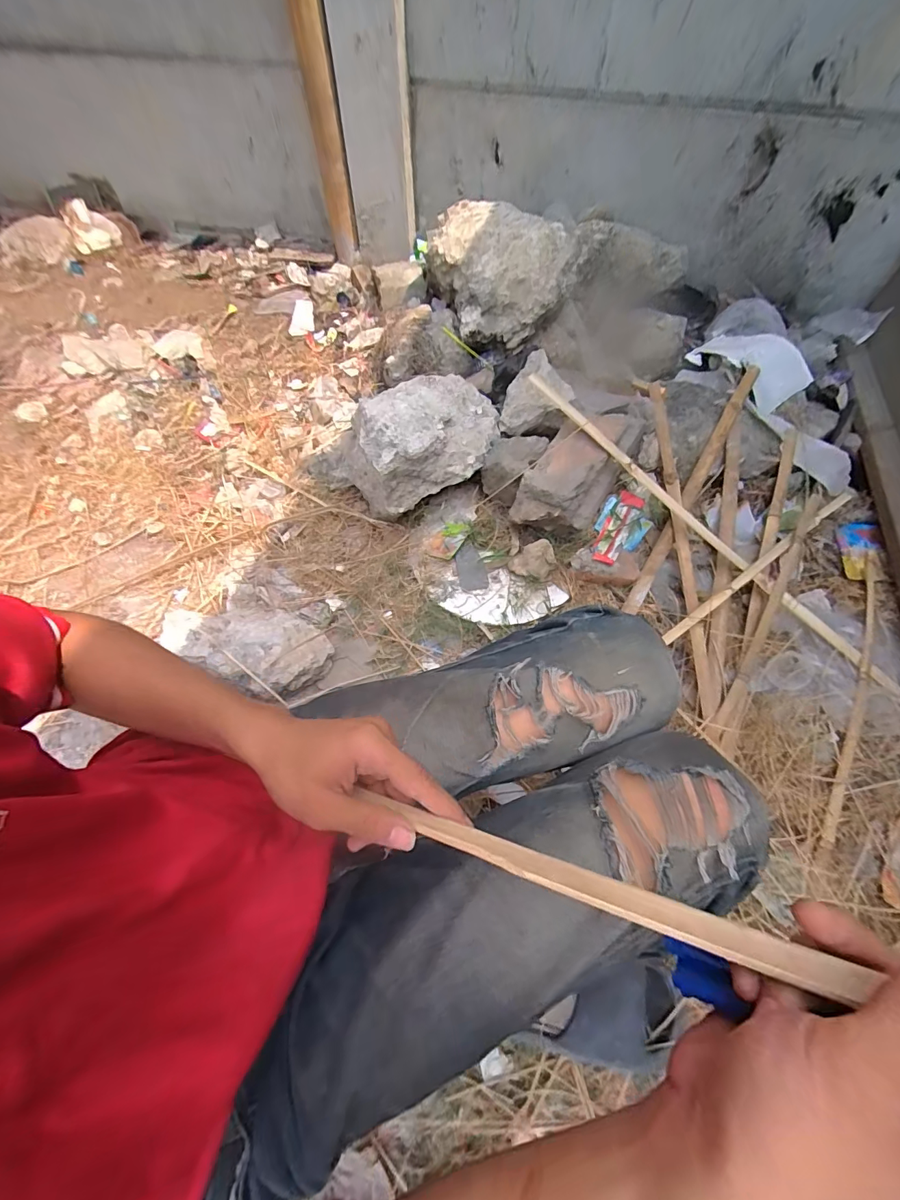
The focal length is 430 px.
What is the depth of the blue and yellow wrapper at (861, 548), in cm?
93.4
